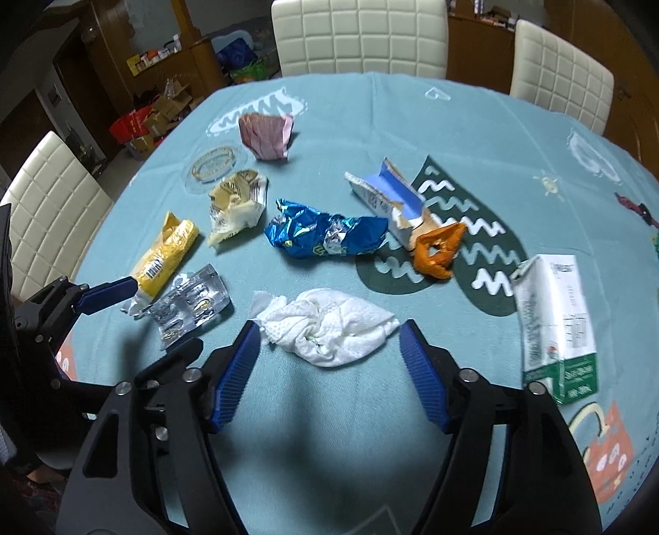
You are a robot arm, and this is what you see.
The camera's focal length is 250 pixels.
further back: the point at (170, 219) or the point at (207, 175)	point at (207, 175)
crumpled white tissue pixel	(329, 329)
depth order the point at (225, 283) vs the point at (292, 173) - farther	point at (292, 173)
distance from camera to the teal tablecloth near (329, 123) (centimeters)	29.2
